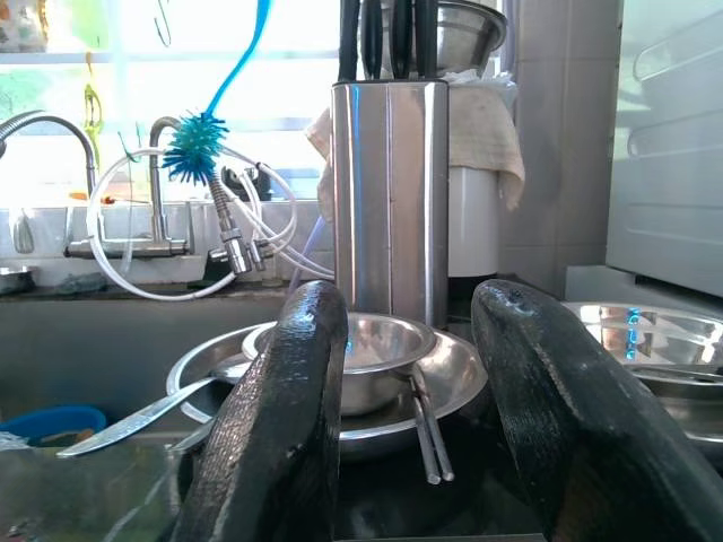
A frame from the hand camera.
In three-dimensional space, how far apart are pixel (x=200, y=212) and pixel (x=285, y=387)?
roughly 0.679m
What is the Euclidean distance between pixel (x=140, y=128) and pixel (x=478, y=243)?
My estimate is 0.546m.
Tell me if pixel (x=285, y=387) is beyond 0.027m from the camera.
Yep
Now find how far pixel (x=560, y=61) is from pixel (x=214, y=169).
I get 0.557m.
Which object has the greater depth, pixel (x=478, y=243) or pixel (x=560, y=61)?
Pixel (x=560, y=61) is farther.
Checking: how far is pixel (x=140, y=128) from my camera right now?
Around 0.703m.
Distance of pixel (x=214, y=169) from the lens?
Looks like 0.519m.
